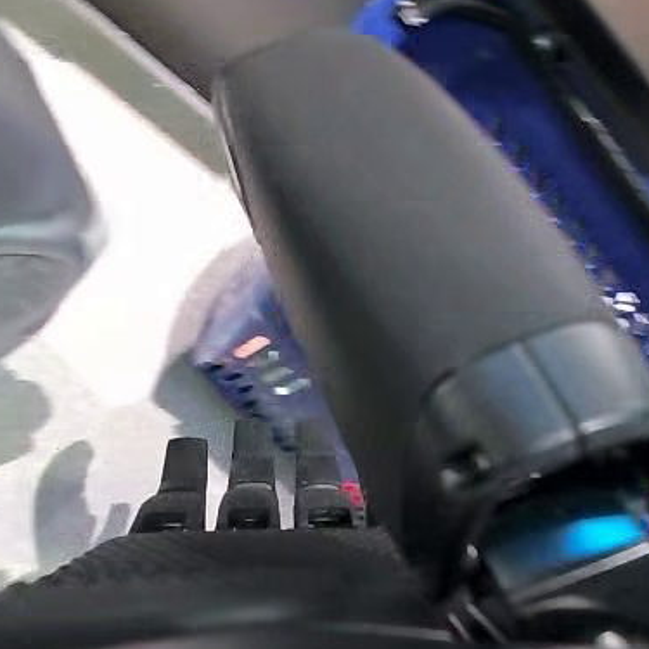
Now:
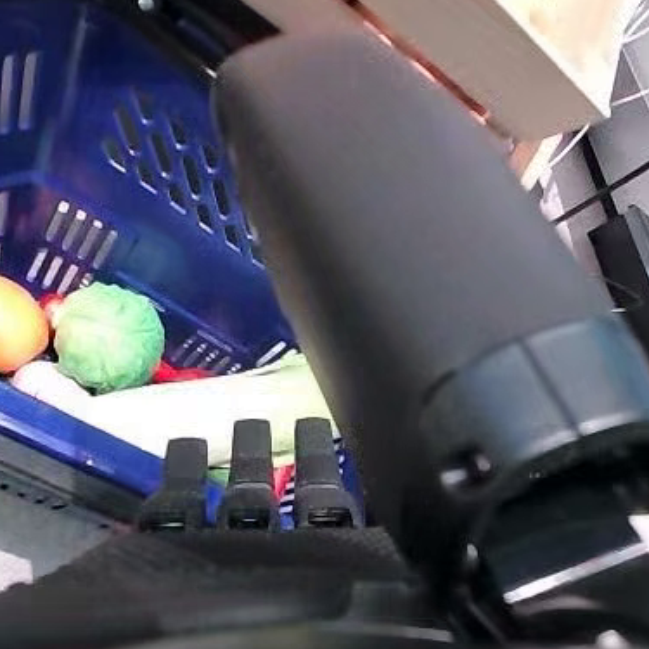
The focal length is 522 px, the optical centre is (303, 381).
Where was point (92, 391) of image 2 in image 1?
hidden
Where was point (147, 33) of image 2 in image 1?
[534, 70]
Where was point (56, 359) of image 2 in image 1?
hidden
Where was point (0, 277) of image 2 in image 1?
hidden
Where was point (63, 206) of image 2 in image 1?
hidden
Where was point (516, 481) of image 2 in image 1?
on the gripper
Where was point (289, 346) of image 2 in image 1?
hidden
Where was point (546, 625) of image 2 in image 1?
on the gripper
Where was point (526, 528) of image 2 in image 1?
on the gripper
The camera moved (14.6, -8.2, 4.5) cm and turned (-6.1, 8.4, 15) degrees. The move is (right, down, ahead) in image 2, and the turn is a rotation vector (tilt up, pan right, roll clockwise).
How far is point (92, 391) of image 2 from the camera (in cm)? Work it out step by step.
Same point in image 1: hidden, so can't triangulate
Depth ≈ 45.2 cm
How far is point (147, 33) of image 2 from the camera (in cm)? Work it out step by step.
Same point in image 1: (534, 70)
Lens distortion: small
With the camera's turn undone = (534, 70) rotated by (6.1, -8.4, -15) degrees = (366, -37)
Shift in x = 366 − 147 = 219 px
Pixels from centre = 366 − 303 = 63 px
Depth = (focal length × move right − pixels from centre × move ahead) / shift = (522 × 14.6 − 63 × 4.5) / 219 = (7621.2 − 283.5) / 219 = 7337.7 / 219 = 33.5 cm
